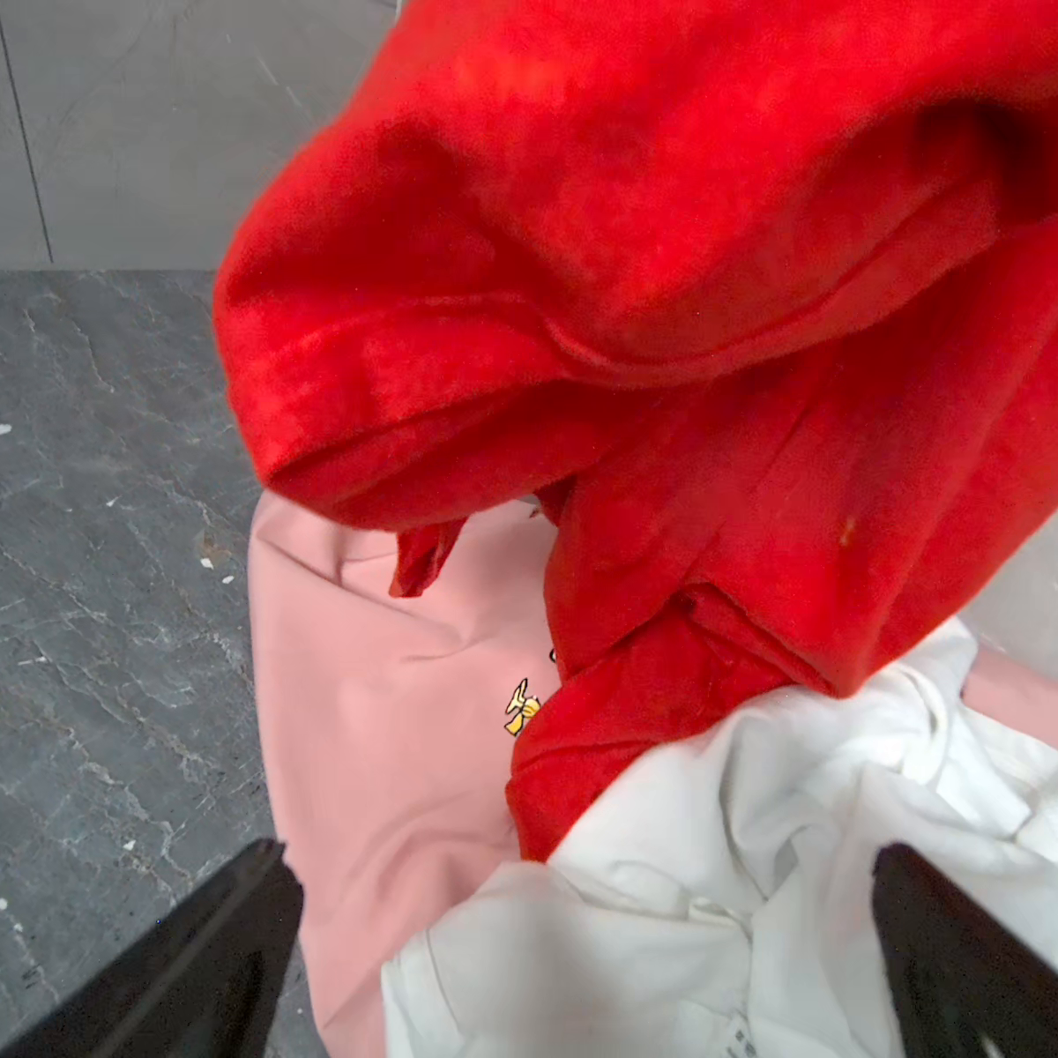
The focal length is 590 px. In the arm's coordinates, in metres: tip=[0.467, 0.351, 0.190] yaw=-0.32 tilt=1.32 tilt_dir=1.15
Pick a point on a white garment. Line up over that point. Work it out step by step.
White garment: at (688, 935)
Spot straight below the gripper: (422, 1025)
Gap right in the image ≈ 0.076 m
Gap up in the image ≈ 0.023 m
Image right, in the arm's axes = (cos(yaw), sin(yaw)) = (cos(-0.32), sin(-0.32)) = (0.949, -0.315)
Image up, in the arm's axes = (-sin(yaw), cos(yaw)) = (0.315, 0.949)
Move = gap right × image right + gap up × image up = 0.076 × (0.949, -0.315) + 0.023 × (0.315, 0.949) = (0.079, -0.002) m
Target = tip + move = (0.467, 0.351) + (0.079, -0.002) = (0.546, 0.349) m
Length of the move = √(0.079² + (-0.002)²) = 0.079 m
Lined up already (within 0.02 m)? 0.079 ≥ 0.02, so no
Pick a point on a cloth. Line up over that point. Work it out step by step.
Cloth: at (400, 689)
Spot straight below the gripper: (422, 1025)
Gap right in the image ≈ -0.026 m
Gap up in the image ≈ 0.121 m
Image right, in the arm's axes = (cos(yaw), sin(yaw)) = (cos(-0.32), sin(-0.32)) = (0.949, -0.315)
Image up, in the arm's axes = (-sin(yaw), cos(yaw)) = (0.315, 0.949)
Move = gap right × image right + gap up × image up = -0.026 × (0.949, -0.315) + 0.121 × (0.315, 0.949) = (0.013, 0.123) m
Target = tip + move = (0.467, 0.351) + (0.013, 0.123) = (0.480, 0.474) m
Length of the move = √(0.013² + 0.123²) = 0.124 m
Lined up already (within 0.02 m)? 0.124 ≥ 0.02, so no
